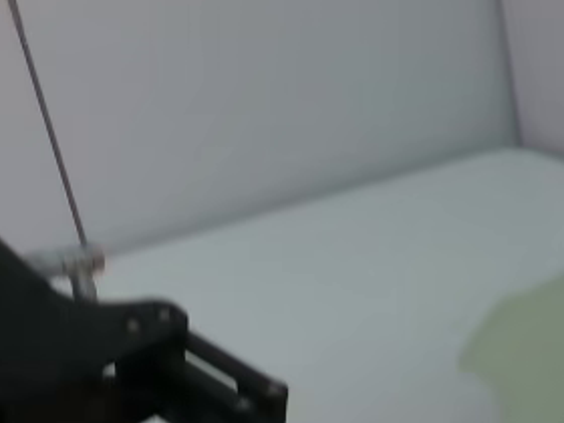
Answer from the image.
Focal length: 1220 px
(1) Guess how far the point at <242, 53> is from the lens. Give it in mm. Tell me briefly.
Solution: 870 millimeters, roughly.
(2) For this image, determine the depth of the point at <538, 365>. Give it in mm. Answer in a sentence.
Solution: The depth is 467 millimeters.
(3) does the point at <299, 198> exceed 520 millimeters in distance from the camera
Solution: yep
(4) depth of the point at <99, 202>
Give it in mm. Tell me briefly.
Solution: Close to 859 millimeters.
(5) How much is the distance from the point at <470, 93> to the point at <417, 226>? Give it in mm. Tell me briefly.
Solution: About 184 millimeters, straight-line.
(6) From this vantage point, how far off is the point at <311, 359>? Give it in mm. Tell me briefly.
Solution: 607 millimeters or so.
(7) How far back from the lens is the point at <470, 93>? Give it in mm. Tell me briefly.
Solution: Somewhere near 934 millimeters.
